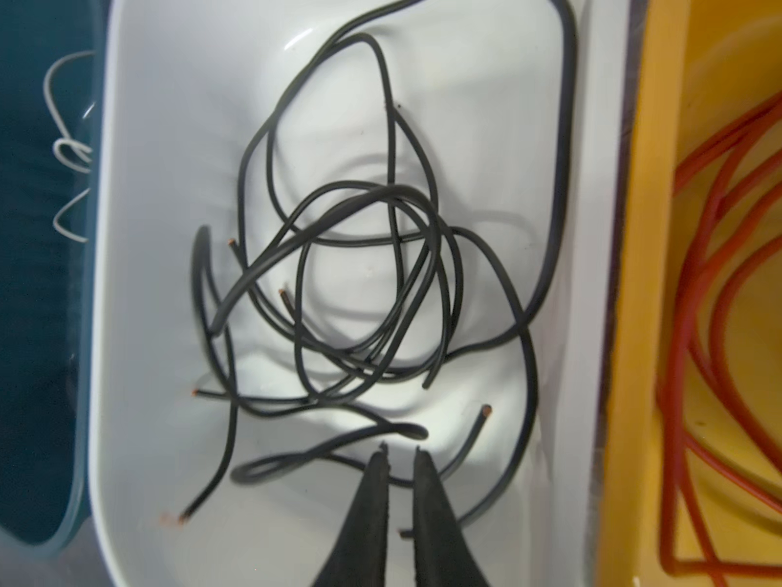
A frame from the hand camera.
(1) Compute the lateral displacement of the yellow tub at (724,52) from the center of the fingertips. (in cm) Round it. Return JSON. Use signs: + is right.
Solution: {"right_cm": 10}
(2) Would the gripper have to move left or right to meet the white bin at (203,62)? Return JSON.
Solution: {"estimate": "left"}
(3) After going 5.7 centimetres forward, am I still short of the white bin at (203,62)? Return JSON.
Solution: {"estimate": true}
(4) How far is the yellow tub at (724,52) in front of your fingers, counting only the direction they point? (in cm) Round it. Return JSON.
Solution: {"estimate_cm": 5}
